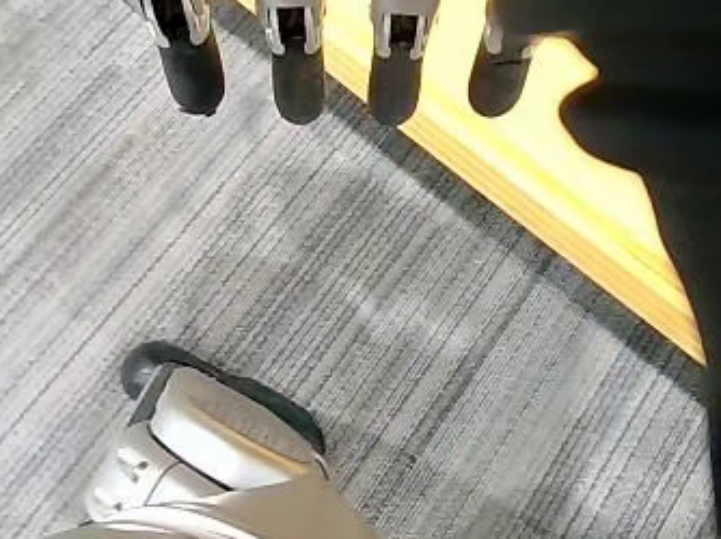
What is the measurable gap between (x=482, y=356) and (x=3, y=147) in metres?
0.471

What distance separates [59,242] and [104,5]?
23.6 centimetres

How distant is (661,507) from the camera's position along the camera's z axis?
584 millimetres

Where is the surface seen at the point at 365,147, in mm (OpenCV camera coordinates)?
(5, -114, 607)

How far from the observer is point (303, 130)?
0.606 metres

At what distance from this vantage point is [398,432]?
568 millimetres

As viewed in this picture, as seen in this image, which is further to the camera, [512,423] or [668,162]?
[512,423]

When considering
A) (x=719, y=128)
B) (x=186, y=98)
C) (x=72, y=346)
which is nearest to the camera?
(x=719, y=128)

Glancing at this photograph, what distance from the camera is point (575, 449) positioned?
0.583 m

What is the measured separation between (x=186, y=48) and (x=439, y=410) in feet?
1.554

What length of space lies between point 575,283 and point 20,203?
505mm

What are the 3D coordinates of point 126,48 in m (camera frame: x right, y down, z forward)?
(-0.223, -0.211, 0.604)

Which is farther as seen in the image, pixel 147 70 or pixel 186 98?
pixel 147 70

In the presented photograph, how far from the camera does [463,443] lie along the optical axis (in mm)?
573

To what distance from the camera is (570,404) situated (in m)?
0.589

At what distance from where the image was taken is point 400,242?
0.595m

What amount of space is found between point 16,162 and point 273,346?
0.941 ft

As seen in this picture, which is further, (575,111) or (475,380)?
(475,380)

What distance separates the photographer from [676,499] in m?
0.587

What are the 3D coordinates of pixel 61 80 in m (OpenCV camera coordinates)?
(-0.280, -0.177, 0.594)

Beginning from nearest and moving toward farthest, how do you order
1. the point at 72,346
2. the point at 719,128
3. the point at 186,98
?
the point at 719,128, the point at 186,98, the point at 72,346

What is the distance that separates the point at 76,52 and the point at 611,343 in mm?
563

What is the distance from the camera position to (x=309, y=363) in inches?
22.44
